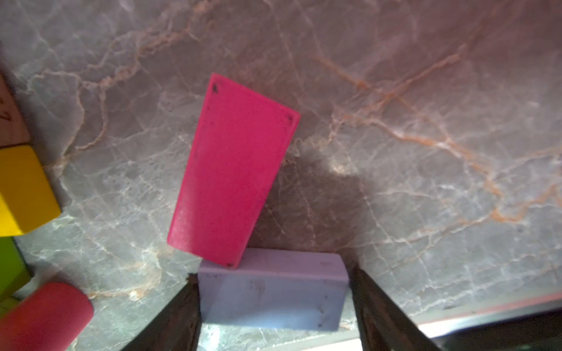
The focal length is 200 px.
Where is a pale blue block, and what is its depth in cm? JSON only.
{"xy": [270, 296], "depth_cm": 8.1}
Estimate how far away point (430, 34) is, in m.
0.07
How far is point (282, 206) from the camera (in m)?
0.09
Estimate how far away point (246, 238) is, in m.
0.07
